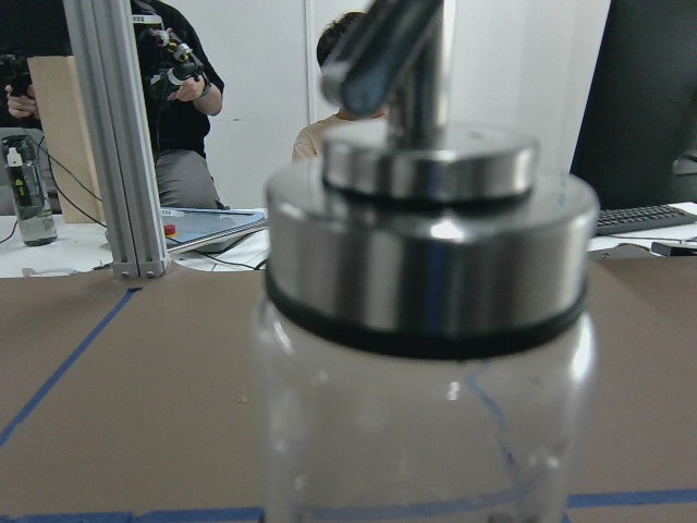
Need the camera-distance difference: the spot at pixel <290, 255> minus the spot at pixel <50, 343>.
-173 mm

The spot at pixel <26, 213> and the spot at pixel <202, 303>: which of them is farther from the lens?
the spot at pixel <26, 213>

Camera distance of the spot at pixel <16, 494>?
336 mm

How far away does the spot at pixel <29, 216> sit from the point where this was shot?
1107 mm

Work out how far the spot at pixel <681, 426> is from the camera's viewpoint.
382 mm

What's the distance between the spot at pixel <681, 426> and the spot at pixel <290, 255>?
323 mm

